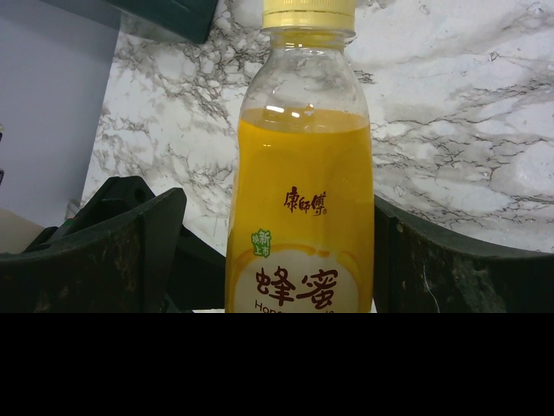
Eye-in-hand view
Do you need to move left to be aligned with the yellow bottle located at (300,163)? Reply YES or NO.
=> NO
